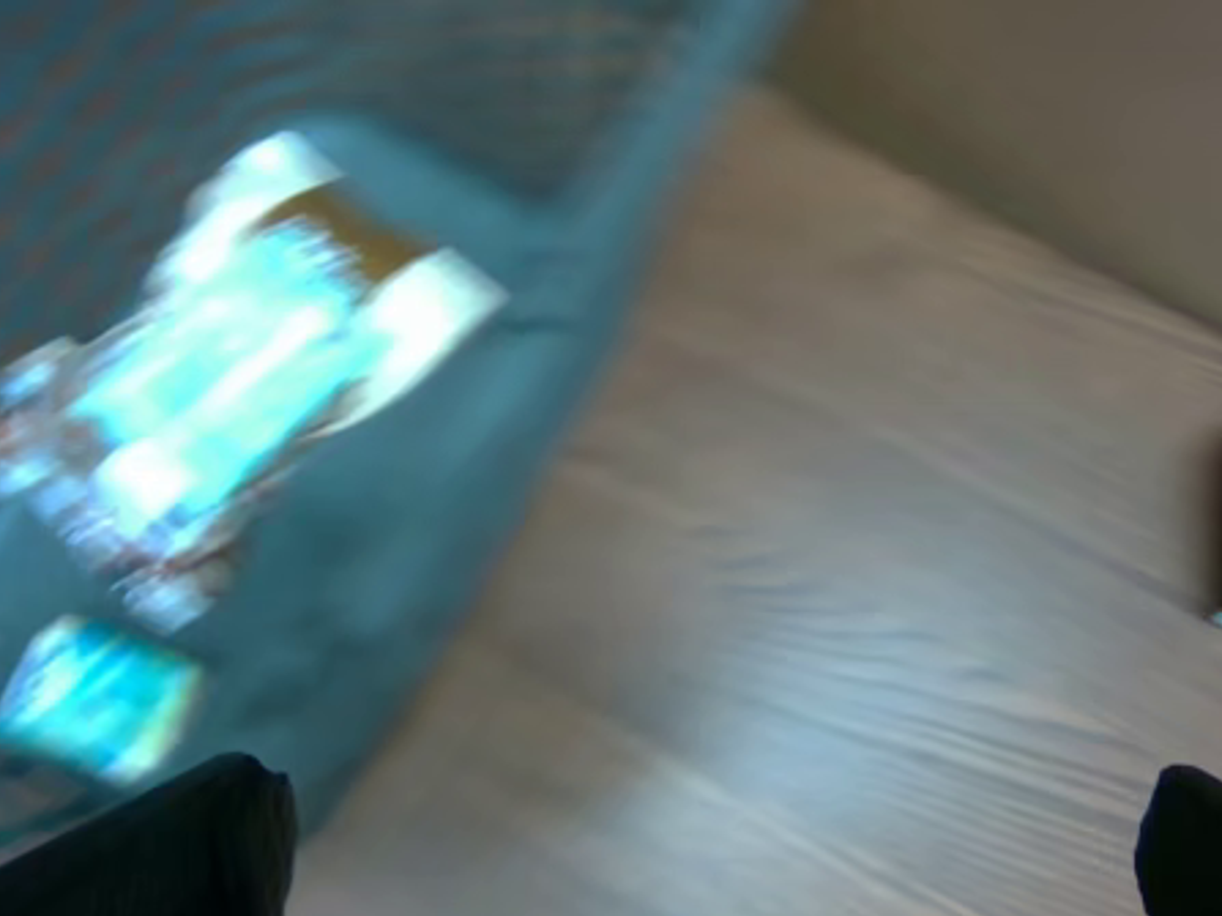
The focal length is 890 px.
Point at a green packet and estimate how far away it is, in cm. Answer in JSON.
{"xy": [94, 706], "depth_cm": 39.1}
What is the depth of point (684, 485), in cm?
50.1
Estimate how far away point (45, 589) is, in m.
0.426
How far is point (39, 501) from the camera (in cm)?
43.1
